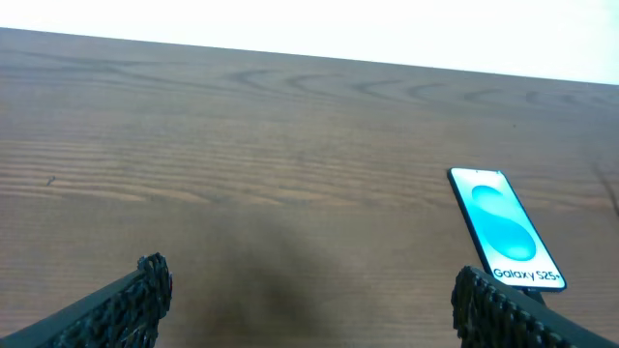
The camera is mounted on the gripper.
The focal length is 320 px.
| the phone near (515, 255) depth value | 12.6 in |
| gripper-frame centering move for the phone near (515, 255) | Right: 8.2 in; down: 5.7 in |
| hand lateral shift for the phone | Right: 8.2 in |
